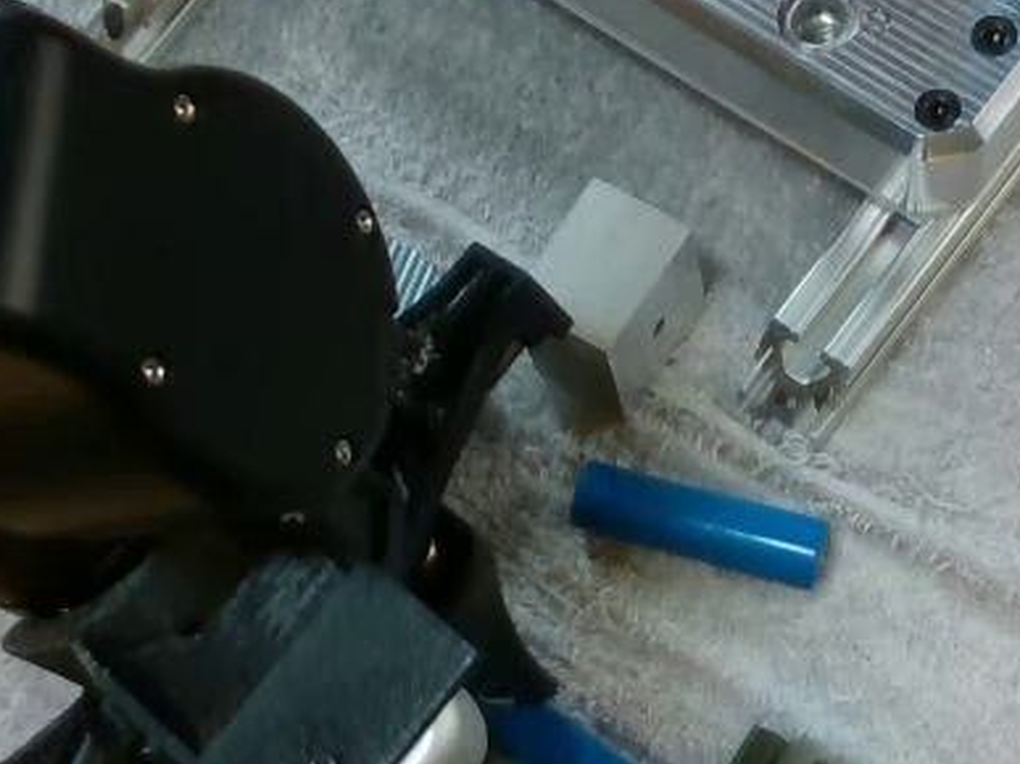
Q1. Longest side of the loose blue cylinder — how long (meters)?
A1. 0.066 meters.

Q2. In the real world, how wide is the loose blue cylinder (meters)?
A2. 0.019 meters.

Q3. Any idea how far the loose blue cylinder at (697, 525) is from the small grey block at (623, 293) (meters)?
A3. 0.060 meters.

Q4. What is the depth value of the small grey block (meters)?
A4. 0.389 meters.

